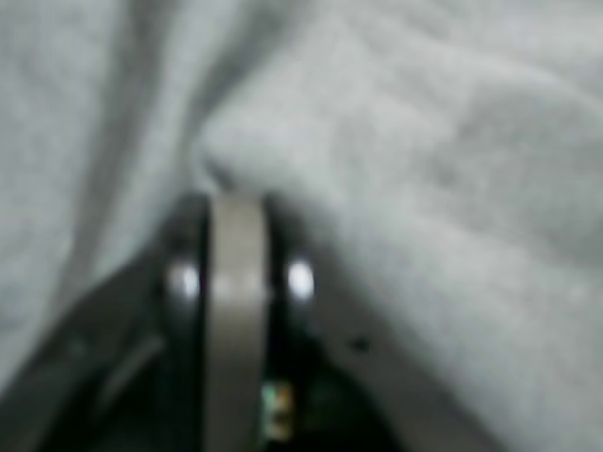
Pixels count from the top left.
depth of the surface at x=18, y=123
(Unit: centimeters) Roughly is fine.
13 cm
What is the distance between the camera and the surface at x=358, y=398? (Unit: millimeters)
80 mm
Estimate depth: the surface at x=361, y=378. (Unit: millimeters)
80 mm
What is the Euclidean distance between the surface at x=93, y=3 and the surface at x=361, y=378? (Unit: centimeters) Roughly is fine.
10 cm
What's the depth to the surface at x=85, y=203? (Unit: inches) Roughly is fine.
5 in
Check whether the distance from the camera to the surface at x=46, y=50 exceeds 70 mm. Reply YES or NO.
YES
